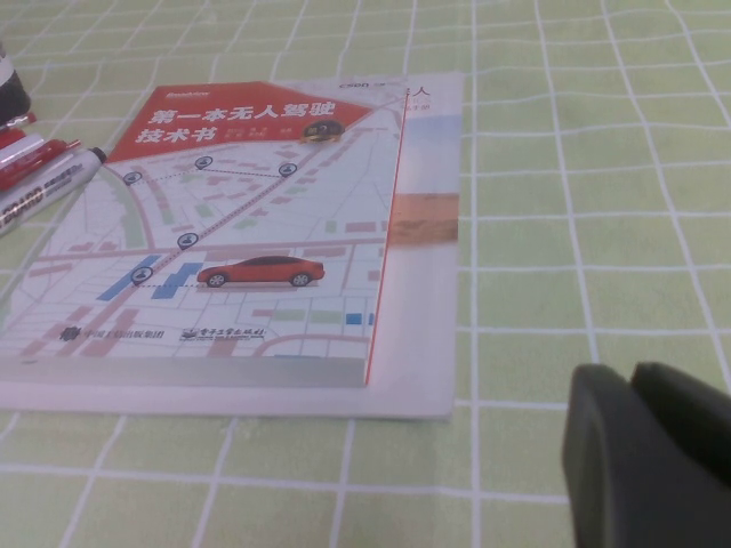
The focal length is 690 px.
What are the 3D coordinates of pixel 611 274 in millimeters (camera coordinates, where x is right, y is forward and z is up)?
(112, 306, 3)

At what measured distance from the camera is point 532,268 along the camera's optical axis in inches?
12.45

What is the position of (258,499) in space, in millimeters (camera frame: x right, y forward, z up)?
(-35, 248, -78)

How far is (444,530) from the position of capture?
0.23 meters

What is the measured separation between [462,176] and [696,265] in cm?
12.8

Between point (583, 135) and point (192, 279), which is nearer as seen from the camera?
point (192, 279)

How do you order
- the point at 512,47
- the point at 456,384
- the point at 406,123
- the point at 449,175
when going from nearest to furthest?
the point at 456,384 → the point at 449,175 → the point at 406,123 → the point at 512,47

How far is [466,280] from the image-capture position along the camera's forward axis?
0.32 meters

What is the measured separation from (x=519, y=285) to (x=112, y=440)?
0.18m

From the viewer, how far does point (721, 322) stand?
0.904ft

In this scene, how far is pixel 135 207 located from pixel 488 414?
237mm

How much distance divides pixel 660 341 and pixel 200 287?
0.665ft

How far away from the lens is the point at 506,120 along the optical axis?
0.41 m

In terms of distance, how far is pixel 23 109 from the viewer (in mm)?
502

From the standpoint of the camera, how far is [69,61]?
574mm

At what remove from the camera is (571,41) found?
475 millimetres

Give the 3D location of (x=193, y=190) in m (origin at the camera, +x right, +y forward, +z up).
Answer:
(-0.093, 0.398, 0.053)

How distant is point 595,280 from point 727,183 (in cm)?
9.6

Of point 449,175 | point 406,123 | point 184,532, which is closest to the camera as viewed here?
point 184,532

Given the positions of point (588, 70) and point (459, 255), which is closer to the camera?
point (459, 255)

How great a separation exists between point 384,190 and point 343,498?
181 mm

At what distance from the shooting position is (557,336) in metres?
0.28

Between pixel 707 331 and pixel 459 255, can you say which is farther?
pixel 459 255
